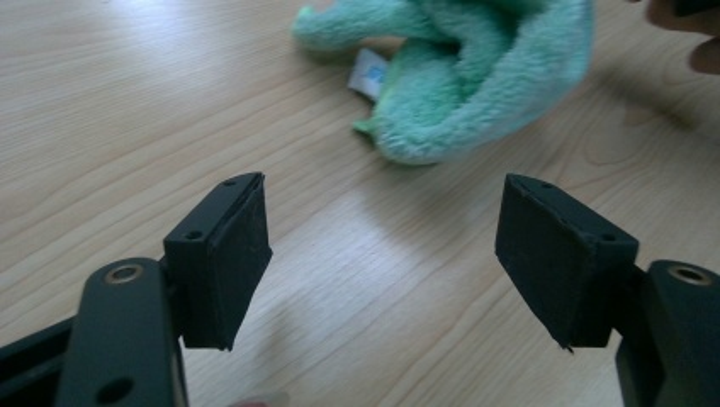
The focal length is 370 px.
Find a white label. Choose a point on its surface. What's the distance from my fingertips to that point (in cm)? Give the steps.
Where the fingertips would meet: pixel (376, 187), depth: about 10.8 cm
White label: pixel (369, 70), depth: about 19.4 cm
Ahead = object depth - fingertip depth = 19.4 - 10.8 = 8.6 cm
Right of the fingertips: about 0.0 cm
Down from the fingertips: about -6.6 cm
Distance = sqrt(ahead^2 + right^2 + down^2) = sqrt(8.6^2 + 0.0^2 + (-6.6)^2) = 10.8 cm
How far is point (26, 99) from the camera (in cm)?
17.3
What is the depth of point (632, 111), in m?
0.20
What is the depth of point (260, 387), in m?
0.12
